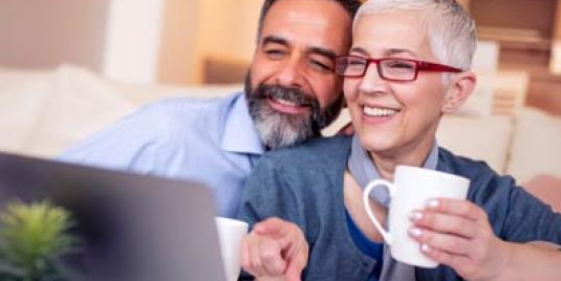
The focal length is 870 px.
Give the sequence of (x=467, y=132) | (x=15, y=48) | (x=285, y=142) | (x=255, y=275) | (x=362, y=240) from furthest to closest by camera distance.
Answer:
(x=15, y=48), (x=467, y=132), (x=285, y=142), (x=362, y=240), (x=255, y=275)

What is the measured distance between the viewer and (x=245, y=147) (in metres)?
1.47

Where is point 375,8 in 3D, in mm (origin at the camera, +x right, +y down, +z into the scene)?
(130, -179, 1180)

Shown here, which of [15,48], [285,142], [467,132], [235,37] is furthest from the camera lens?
[235,37]

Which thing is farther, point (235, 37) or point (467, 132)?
point (235, 37)

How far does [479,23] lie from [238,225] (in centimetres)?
508

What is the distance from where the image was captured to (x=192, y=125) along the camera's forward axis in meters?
1.49

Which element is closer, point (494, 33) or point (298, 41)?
point (298, 41)

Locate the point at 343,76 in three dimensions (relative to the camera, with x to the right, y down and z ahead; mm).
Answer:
(91, -93, 1250)

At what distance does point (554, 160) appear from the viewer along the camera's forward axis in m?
1.89

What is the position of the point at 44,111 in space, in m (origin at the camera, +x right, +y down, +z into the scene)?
(-0.67, -0.08, 2.48)

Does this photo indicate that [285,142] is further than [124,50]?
No

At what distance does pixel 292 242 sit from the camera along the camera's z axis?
0.97m

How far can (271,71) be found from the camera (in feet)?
4.76

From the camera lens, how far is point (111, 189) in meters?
0.59

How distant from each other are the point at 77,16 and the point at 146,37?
0.30m

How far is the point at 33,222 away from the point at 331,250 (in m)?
0.68

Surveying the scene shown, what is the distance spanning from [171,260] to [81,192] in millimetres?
79

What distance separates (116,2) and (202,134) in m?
2.38

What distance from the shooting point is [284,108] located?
4.67 ft

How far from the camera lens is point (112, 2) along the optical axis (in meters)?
3.73

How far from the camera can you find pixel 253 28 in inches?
214

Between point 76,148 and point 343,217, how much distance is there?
57 centimetres
